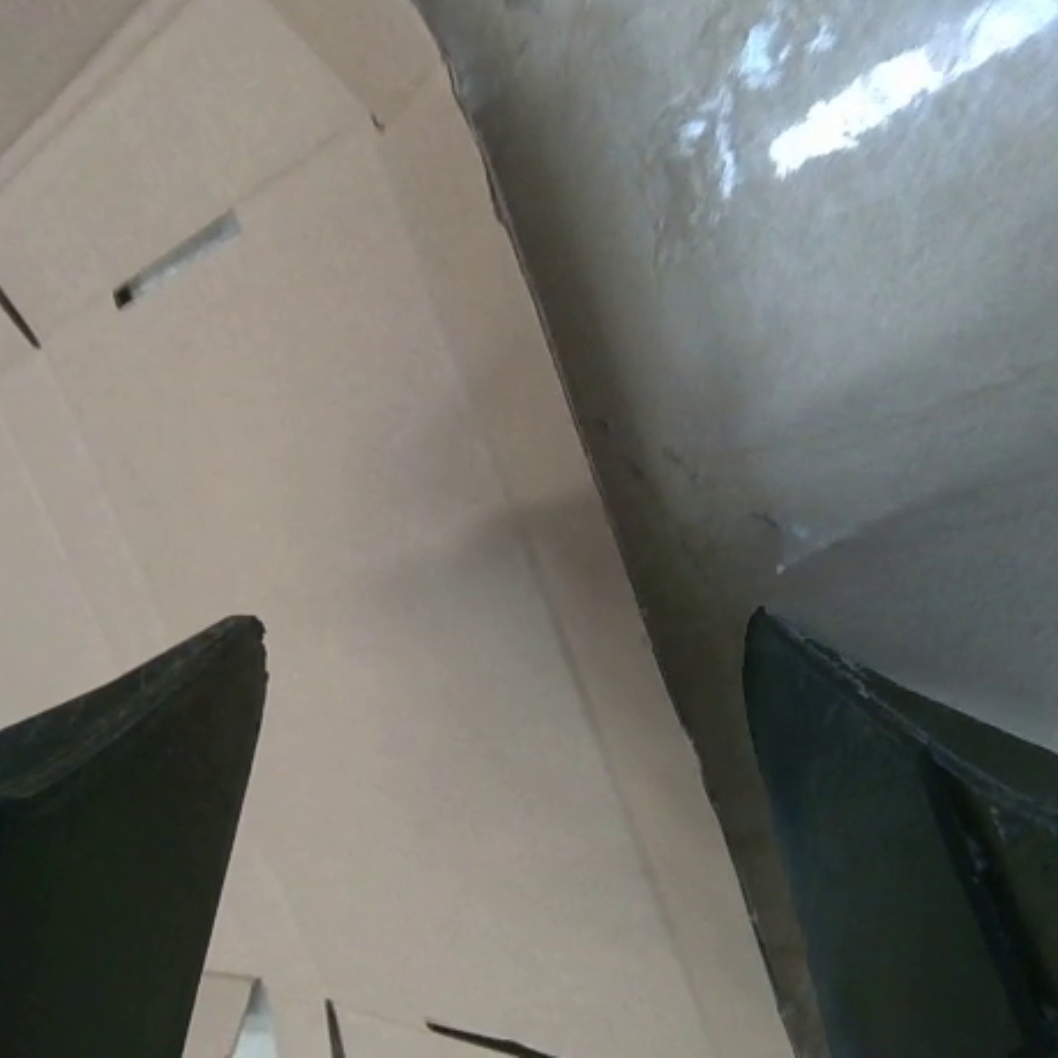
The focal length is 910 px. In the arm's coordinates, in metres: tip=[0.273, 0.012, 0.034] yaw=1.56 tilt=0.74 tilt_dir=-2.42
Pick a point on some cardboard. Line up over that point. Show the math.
Cardboard: pixel (247, 376)
Spot straight below the gripper: (568, 578)
Error right in the image ≈ -0.077 m
Error up in the image ≈ 0.030 m
Image right, in the arm's axes = (cos(yaw), sin(yaw)) = (cos(1.56), sin(1.56)) = (0.011, 1.000)
Image up, in the arm's axes = (-sin(yaw), cos(yaw)) = (-1.000, 0.011)
Move = error right × image right + error up × image up = -0.077 × (0.011, 1.000) + 0.030 × (-1.000, 0.011) = (-0.031, -0.077) m
New position = tip + move = (0.273, 0.012) + (-0.031, -0.077) = (0.242, -0.065) m
Distance to move = √((-0.031)² + (-0.077)²) = 0.083 m
Lined up before moving (within 0.02 m)? 0.083 ≥ 0.02, so no
